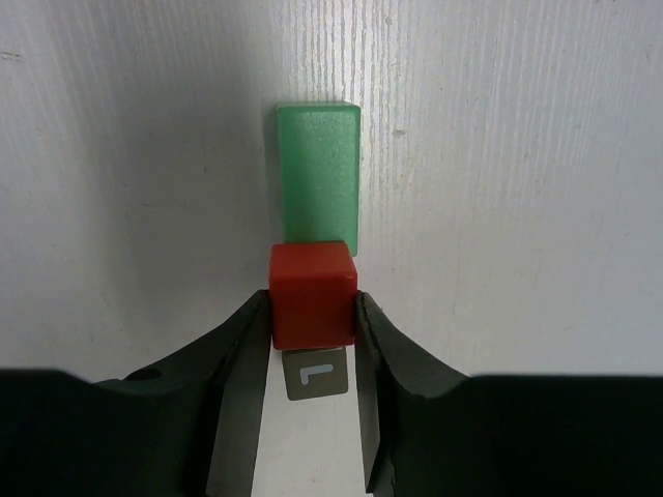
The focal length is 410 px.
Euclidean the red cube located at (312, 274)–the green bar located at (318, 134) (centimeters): 5.1
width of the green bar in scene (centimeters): 2.9
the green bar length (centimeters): 5.1
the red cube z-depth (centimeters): 13.6
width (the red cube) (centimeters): 2.8
